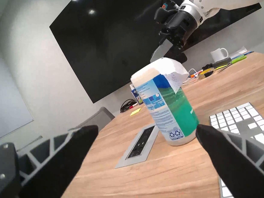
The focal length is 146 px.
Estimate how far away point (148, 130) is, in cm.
57.4
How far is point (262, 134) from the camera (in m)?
0.24
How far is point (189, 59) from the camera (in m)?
1.23
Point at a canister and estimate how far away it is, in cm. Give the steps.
Pixel: (169, 107)
Edge pixels: (151, 62), (194, 137)
Size in pixels = sqrt((194 - 151)**2 + (137 - 62)**2) = 86 px
True size ~ 21.3 cm
Distance from the camera = focal length * true size / size in pixels = 146 * 21.3 / 86 = 36.2 cm
